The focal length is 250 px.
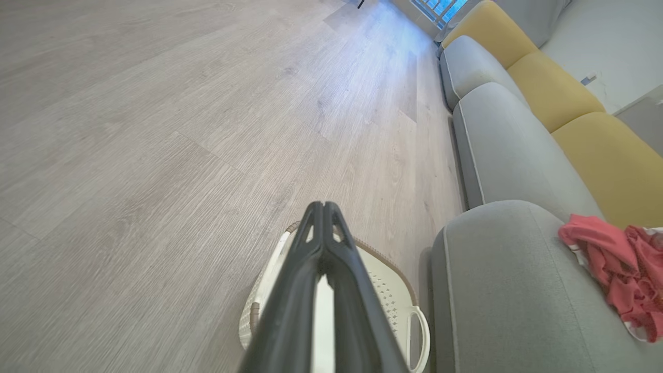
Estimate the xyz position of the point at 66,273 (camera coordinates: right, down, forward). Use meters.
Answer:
(-0.386, 0.140, 0.352)

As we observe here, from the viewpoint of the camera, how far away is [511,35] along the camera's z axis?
7.560 ft

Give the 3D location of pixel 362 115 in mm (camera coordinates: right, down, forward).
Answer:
(146, -273, 1093)

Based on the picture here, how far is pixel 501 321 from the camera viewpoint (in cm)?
46.9

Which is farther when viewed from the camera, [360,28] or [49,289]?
[360,28]

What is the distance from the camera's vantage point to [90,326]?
336 mm

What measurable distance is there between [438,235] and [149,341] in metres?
0.722

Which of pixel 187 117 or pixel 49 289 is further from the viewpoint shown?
pixel 187 117

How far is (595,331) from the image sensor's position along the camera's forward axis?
1.271ft

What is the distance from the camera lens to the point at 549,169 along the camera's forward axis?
91.3 centimetres

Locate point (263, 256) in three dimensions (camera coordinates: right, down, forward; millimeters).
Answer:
(-136, 163, 526)

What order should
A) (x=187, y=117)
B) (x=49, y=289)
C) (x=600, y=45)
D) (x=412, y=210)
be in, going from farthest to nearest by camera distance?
(x=600, y=45), (x=412, y=210), (x=187, y=117), (x=49, y=289)

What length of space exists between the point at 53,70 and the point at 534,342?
3.482ft

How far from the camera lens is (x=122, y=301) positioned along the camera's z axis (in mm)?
370

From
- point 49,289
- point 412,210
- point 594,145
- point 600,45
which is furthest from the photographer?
point 600,45

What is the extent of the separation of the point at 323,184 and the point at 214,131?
0.321 m

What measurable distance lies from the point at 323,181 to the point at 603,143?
162.7 cm

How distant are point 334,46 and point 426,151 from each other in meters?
0.733

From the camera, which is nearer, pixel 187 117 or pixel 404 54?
pixel 187 117

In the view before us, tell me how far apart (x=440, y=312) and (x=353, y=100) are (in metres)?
0.861

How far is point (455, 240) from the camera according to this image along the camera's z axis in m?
0.674

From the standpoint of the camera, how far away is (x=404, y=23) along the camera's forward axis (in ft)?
9.088

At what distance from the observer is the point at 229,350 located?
1.338 feet
